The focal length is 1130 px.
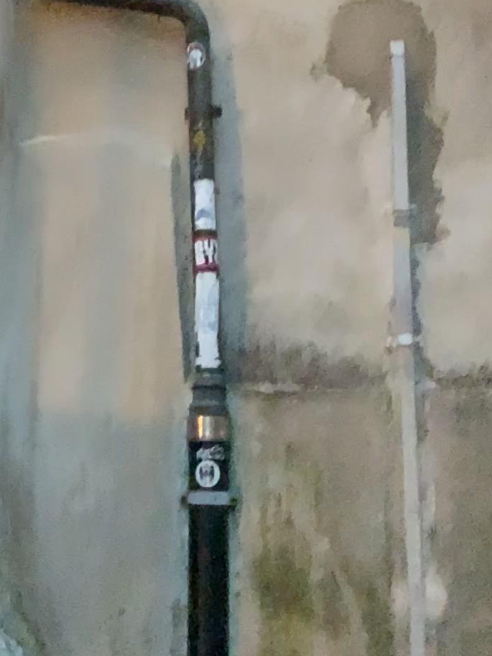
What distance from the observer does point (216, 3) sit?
342 cm

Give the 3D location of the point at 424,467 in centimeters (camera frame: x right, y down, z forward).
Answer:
(48, 38, 317)

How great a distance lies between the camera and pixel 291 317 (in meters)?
3.29

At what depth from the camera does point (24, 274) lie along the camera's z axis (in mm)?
3410

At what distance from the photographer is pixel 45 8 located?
3464 millimetres

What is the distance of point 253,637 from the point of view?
311 cm

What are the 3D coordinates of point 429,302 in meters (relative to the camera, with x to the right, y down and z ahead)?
(0.52, -0.08, 3.26)

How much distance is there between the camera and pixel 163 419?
3.21 meters

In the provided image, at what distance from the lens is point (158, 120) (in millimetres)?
3371

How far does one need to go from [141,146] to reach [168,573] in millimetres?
1234

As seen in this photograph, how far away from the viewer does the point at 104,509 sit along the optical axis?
3.22 metres

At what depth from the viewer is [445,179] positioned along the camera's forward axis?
11.0ft

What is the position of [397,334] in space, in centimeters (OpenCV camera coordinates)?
(42, 1, 324)
